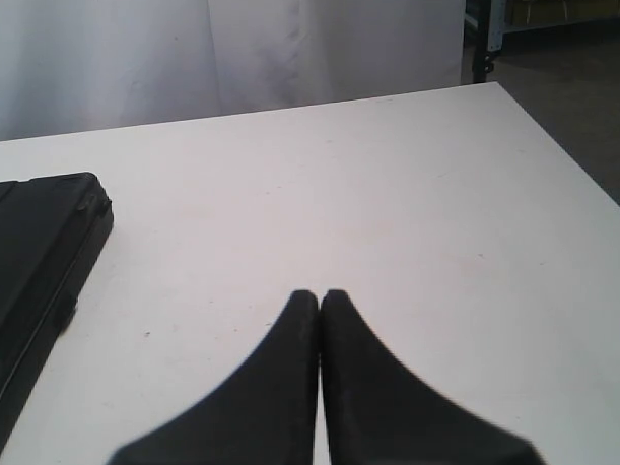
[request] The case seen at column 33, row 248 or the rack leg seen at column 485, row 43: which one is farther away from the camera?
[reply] The rack leg
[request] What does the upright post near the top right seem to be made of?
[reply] It looks like it is made of metal.
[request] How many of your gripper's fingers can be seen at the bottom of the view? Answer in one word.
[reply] Two
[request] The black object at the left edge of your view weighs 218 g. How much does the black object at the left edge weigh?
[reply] 218 g
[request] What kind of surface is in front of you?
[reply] A plain white tabletop
